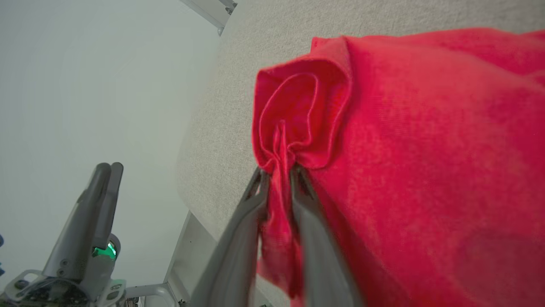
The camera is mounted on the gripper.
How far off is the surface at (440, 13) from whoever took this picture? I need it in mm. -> 148
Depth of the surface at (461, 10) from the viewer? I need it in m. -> 0.135
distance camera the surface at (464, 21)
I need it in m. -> 0.132
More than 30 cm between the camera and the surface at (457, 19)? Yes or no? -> no
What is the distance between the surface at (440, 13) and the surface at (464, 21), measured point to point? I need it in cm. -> 2.3
